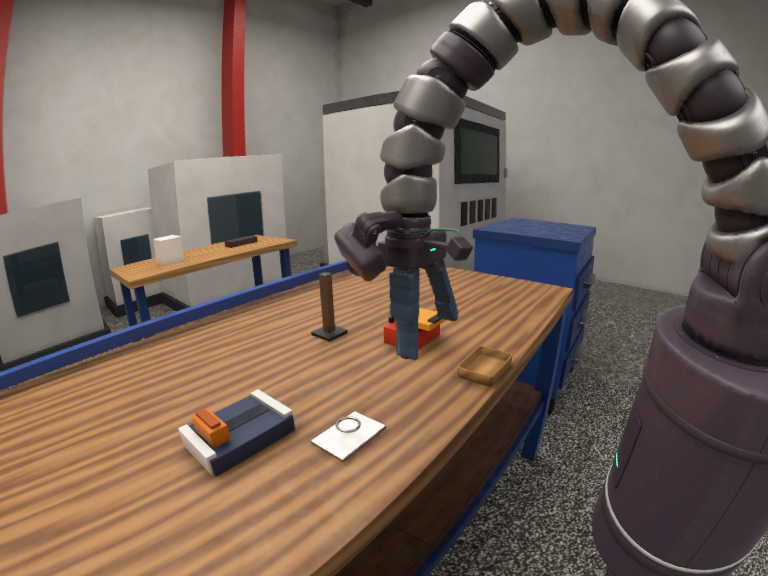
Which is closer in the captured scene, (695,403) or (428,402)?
(695,403)

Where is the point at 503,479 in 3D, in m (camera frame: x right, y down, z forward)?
(0.546, 0.874, 1.544)

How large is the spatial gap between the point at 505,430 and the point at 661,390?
1.063 m

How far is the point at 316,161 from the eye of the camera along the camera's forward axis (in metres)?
6.253

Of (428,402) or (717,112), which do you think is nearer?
(717,112)

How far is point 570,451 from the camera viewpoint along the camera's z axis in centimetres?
166.3

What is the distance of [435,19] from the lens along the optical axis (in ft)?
15.731

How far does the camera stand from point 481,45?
1.340ft

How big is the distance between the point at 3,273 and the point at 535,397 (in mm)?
3891

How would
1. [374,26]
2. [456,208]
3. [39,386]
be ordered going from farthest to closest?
[374,26] → [456,208] → [39,386]

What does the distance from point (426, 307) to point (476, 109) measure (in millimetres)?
2478

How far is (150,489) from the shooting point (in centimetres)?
48.3

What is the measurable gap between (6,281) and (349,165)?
3.217 m

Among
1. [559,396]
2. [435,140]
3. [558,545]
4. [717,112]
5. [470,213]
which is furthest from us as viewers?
[470,213]

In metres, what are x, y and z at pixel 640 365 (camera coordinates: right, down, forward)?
(1.916, 0.579, 2.383)

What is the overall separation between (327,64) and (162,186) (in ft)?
13.481

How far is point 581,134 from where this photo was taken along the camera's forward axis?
4120 millimetres

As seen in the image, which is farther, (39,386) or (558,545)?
(558,545)

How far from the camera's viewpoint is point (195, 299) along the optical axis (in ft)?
11.518

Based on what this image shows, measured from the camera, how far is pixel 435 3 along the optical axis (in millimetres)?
4700

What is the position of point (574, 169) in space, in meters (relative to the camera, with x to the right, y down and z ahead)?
(2.424, -1.508, 4.311)

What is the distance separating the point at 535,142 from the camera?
452.8cm

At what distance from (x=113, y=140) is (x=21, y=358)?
8.952 ft
